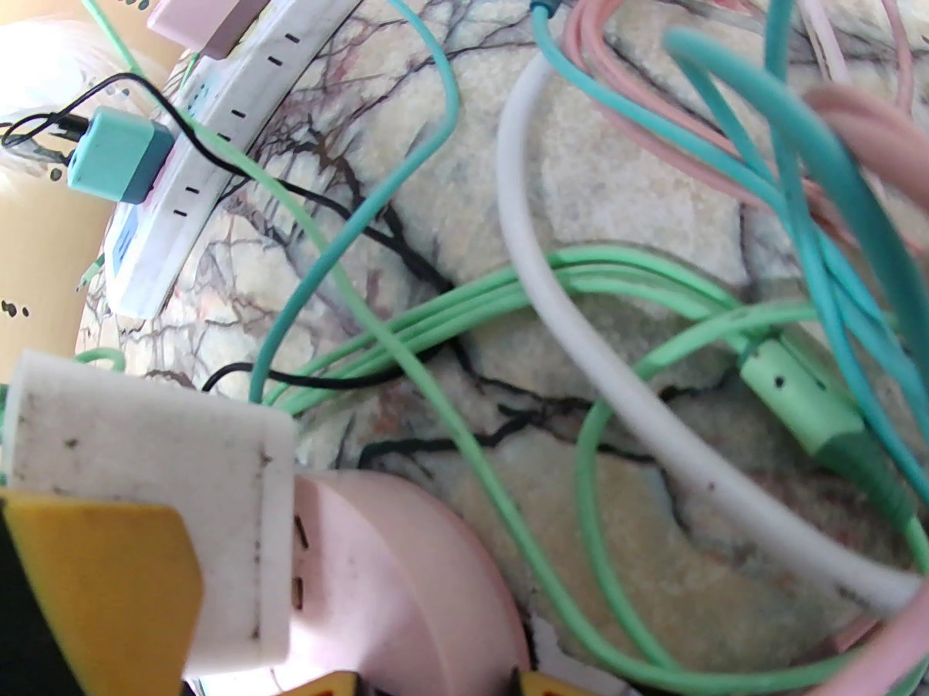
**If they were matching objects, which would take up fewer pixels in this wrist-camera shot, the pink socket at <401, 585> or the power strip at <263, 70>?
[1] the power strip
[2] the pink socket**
[1]

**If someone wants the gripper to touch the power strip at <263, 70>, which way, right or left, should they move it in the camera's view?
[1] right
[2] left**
[2]

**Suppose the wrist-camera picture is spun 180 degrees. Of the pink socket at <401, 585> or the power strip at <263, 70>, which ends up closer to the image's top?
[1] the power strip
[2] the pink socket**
[2]

